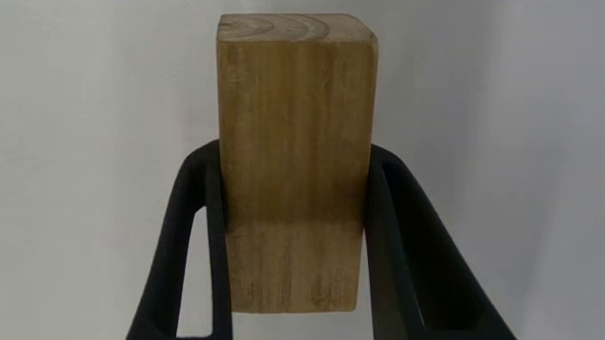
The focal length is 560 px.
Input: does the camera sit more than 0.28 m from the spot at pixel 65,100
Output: no
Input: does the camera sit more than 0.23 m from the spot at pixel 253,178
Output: no
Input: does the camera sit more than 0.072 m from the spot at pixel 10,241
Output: yes
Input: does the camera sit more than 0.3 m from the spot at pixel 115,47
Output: no
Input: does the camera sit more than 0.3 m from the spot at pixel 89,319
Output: no
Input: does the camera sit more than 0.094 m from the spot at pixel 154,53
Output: yes
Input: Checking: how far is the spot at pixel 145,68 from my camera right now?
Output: 0.155 m
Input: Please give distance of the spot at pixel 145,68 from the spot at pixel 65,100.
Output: 0.026 m
